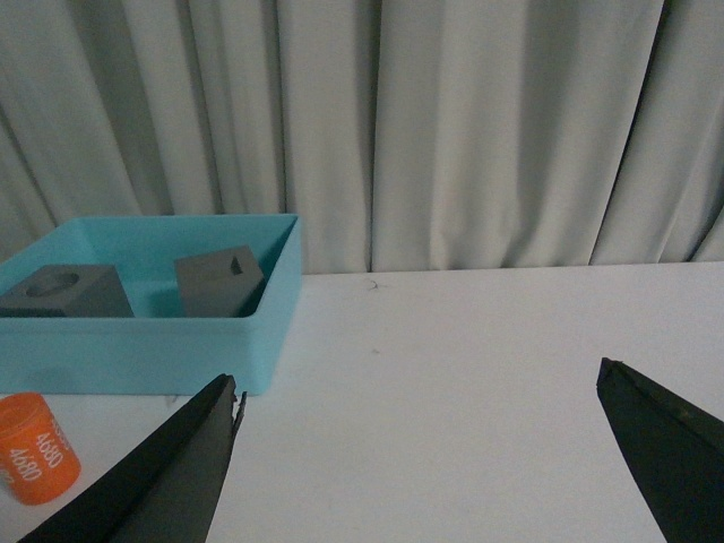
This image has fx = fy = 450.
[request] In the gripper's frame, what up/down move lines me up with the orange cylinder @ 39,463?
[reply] down by 22.5cm
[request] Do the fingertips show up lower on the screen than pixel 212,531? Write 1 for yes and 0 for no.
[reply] 0
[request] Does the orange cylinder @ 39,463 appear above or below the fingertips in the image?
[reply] below
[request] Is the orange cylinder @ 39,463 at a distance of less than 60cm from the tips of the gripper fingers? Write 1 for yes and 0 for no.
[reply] 1
